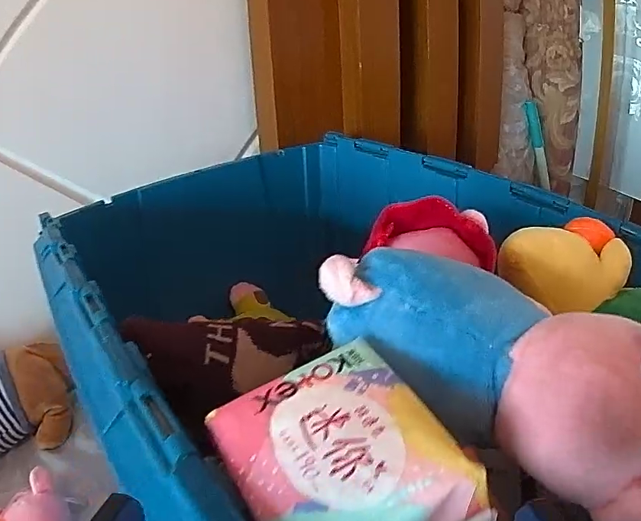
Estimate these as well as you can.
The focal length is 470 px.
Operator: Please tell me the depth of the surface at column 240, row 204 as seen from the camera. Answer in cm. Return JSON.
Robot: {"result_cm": 60.2}
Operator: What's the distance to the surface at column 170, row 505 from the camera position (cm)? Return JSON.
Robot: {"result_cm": 13.7}
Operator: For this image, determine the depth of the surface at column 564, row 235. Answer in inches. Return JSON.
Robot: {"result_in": 12.2}
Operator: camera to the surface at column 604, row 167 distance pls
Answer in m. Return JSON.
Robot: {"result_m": 1.122}
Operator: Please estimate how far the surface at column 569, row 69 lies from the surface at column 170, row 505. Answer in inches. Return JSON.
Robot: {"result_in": 44.4}
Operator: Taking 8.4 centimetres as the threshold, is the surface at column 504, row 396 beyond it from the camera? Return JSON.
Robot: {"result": true}
